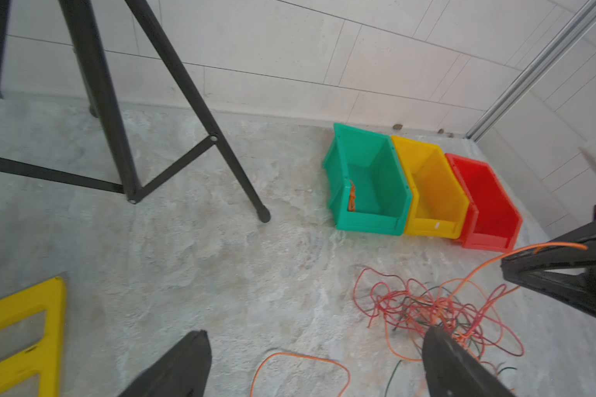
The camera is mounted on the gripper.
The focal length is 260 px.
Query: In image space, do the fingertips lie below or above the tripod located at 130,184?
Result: The fingertips appear below the tripod located at 130,184 in the shot.
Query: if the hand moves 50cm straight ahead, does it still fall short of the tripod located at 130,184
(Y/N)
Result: N
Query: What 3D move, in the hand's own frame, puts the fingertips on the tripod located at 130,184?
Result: Shift 22.1cm left, 4.3cm down and 21.6cm forward.
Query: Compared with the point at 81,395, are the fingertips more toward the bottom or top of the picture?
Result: The fingertips are closer to the top edge than the point at 81,395.
